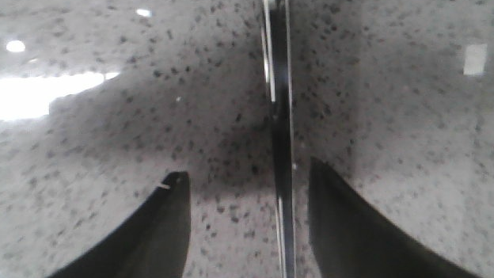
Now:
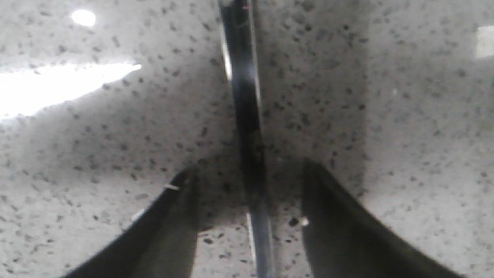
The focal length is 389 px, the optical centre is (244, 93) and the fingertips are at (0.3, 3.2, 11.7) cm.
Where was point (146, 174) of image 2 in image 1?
[185, 155]
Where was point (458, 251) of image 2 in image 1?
[458, 236]
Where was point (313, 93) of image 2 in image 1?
[335, 86]
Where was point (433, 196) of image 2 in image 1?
[437, 183]
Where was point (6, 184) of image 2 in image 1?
[60, 160]
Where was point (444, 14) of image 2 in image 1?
[450, 20]
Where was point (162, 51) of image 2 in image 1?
[208, 44]
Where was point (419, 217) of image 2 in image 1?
[423, 203]
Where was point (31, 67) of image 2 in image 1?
[94, 54]
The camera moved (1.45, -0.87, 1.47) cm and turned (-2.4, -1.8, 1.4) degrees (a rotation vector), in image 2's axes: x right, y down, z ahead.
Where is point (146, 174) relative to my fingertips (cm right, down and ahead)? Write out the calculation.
Same point in image 1: (185, 155)
Lens distortion: small
Without the rotation = (185, 155) rotated by (2.4, 1.8, -1.4) degrees = (199, 139)
Disparity in x = 199 − 146 = 53 px
Pixels from centre = 199 − 244 = -45 px
Depth = (focal length × move right − pixels from centre × move ahead) ÷ disparity = (389 × 1.45 − (-45) × 1.47) ÷ 53 = (564.05 − (-66.15)) ÷ 53 = 630.2 ÷ 53 = 11.9 cm
Right of the camera = (x − centre x) × depth ÷ focal length = (146 − 244) × 11.9 ÷ 389 = -3.0 cm
Down from the camera = (y − centre y) × depth ÷ focal length = (174 − 93) × 11.9 ÷ 389 = 2.5 cm
Offset = (right, down, depth) − fingertips = (-3.0, 2.5, 11.9) − (0.3, 3.2, 11.7) = (-3.3, -0.7, 0.2) cm
Would closing now pinch that exact spot? maybe
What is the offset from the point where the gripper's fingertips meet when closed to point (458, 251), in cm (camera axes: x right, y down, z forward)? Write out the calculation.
Same point in image 1: (458, 236)
Lens distortion: small
Without the rotation = (458, 236) rotated by (2.4, 1.8, -1.4) degrees = (474, 215)
Disparity in y = 215 − 251 = -36 px
Pixels from centre = 215 − 93 = 122 px
Depth = (focal length × move down − pixels from centre × move ahead) ÷ disparity = (389 × (-0.87) − 122 × 1.47) ÷ (-36) = (-338.43 − 179.34) ÷ (-36) = -517.77 ÷ (-36) = 14.4 cm
Right of the camera = (x − centre x) × depth ÷ focal length = (458 − 244) × 14.4 ÷ 389 = 7.9 cm
Down from the camera = (y − centre y) × depth ÷ focal length = (251 − 93) × 14.4 ÷ 389 = 5.8 cm
Offset = (right, down, depth) − fingertips = (7.9, 5.8, 14.4) − (0.3, 3.2, 11.7) = (7.6, 2.6, 2.7) cm
Would closing now pinch that exact spot? no
